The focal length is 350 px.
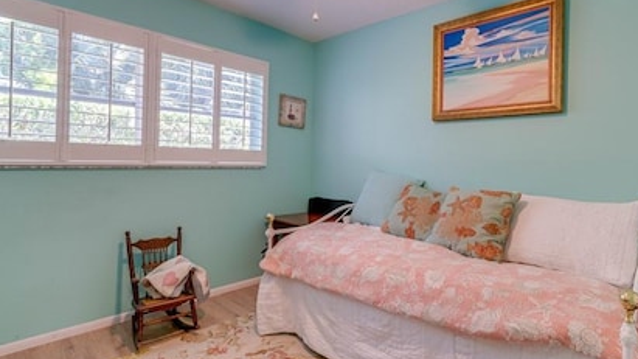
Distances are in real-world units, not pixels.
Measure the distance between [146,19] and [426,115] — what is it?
225 cm

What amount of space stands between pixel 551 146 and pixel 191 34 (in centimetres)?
286

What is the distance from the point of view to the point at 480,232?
1.91 m

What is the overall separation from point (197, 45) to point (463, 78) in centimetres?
215

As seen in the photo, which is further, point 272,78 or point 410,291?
point 272,78

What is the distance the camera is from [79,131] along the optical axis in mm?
2569

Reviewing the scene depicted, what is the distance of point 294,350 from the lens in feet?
7.63

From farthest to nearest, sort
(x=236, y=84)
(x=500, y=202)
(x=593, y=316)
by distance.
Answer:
(x=236, y=84)
(x=500, y=202)
(x=593, y=316)

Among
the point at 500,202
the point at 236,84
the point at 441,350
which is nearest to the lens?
the point at 441,350

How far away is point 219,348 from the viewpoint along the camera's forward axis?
7.82ft

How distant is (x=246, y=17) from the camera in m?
3.27

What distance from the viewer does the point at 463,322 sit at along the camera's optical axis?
1.45 m

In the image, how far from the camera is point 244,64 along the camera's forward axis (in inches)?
129

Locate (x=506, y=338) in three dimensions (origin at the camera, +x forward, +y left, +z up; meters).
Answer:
(1.32, -0.75, -0.62)

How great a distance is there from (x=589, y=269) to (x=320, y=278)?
142 centimetres

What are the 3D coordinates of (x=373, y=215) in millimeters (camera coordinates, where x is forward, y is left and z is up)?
(2834, -467, -284)

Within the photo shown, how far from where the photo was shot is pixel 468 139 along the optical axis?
252 centimetres

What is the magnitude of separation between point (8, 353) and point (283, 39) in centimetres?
304

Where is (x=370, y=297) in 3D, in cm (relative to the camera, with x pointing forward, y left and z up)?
(182, -28, -60)

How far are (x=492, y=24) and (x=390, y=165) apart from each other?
1403 mm

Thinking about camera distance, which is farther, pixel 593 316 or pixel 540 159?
pixel 540 159

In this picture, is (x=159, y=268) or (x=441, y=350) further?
(x=159, y=268)

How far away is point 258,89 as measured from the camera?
3.42m
